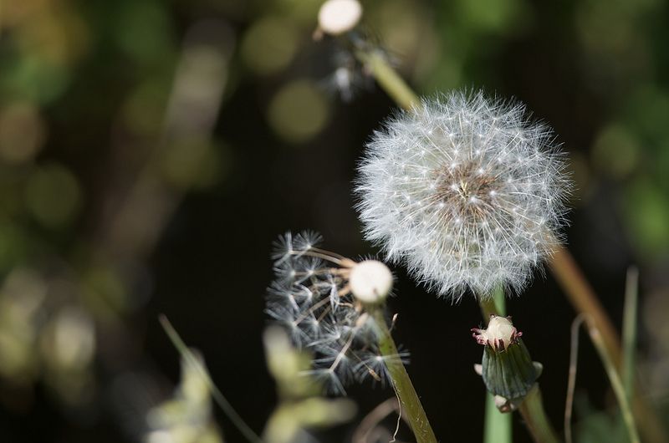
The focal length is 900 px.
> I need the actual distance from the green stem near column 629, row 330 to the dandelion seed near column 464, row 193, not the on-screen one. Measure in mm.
I get 55 millimeters.
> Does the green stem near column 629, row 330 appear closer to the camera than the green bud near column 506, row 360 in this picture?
No.
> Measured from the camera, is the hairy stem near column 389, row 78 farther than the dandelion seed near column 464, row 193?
Yes.
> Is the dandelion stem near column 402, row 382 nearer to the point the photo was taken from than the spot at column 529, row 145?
Yes.
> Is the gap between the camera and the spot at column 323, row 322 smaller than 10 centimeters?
No.
